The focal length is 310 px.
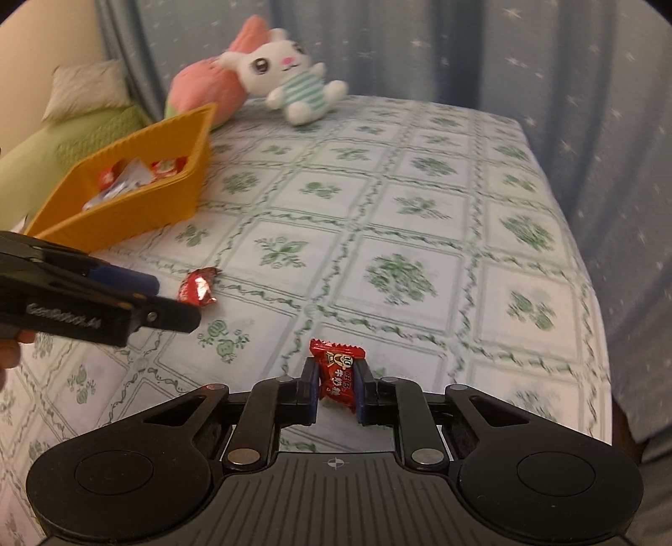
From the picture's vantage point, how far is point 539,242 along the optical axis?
232mm

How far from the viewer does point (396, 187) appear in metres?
0.297

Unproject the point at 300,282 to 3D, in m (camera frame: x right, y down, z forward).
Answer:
(-0.025, -0.006, 0.232)

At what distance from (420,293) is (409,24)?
20.24 inches

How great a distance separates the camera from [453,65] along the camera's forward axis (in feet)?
1.532

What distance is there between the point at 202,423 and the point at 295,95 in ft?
1.513

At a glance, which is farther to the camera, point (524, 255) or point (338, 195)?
point (338, 195)

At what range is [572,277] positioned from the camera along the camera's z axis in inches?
8.14

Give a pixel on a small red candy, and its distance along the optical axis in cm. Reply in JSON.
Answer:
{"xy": [337, 371], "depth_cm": 13.5}

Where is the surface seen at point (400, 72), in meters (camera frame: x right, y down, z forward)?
(0.126, -0.422, 0.494)

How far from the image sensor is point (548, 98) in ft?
1.312

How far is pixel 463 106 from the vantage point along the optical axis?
1.719ft

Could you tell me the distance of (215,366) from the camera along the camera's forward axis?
191mm

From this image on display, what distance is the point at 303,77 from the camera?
1.292 feet

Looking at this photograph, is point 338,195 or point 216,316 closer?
point 216,316

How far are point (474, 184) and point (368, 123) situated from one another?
0.214 metres

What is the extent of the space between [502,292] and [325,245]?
14.3cm

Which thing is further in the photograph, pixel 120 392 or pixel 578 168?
pixel 578 168
